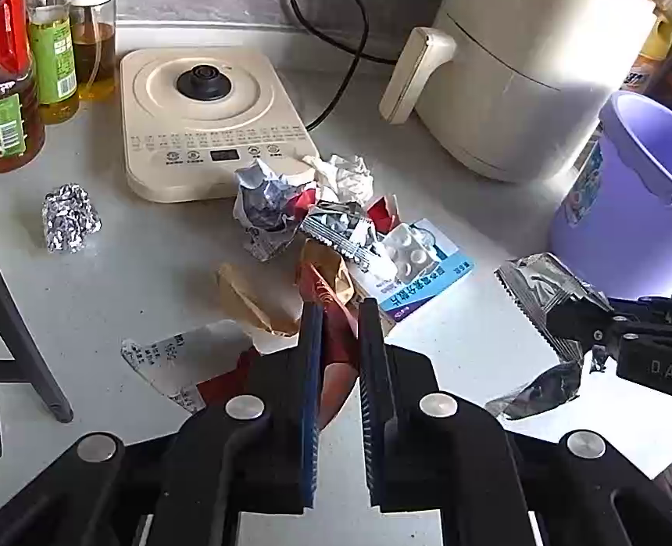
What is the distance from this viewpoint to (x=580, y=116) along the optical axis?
44.3 centimetres

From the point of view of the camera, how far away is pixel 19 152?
1.105ft

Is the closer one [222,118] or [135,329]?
[135,329]

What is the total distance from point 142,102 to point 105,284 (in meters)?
0.188

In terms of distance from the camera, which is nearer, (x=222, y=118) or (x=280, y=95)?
(x=222, y=118)

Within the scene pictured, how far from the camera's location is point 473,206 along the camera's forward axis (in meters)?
0.475

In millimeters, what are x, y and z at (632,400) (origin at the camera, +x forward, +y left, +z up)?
(369, -266, -127)

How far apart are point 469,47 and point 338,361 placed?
40.7 centimetres

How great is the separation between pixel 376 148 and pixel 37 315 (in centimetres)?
36.2

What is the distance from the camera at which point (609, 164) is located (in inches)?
14.04

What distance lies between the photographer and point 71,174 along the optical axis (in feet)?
1.191

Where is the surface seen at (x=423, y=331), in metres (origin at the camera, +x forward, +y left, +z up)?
(0.366, -0.067, -0.046)

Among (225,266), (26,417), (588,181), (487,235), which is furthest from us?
(487,235)

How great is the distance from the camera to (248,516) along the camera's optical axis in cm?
25.3

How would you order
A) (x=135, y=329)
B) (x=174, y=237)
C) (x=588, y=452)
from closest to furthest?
1. (x=588, y=452)
2. (x=135, y=329)
3. (x=174, y=237)

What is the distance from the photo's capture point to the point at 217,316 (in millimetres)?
328

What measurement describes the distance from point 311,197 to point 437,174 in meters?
0.195

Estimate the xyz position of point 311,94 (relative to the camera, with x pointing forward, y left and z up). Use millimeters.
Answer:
(524, 28, 204)

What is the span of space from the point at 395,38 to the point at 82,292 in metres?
0.489

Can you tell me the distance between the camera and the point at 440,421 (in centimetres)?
8.0

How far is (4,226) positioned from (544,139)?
1.678ft

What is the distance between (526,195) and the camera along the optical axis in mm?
511

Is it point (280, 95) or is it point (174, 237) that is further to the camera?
point (280, 95)
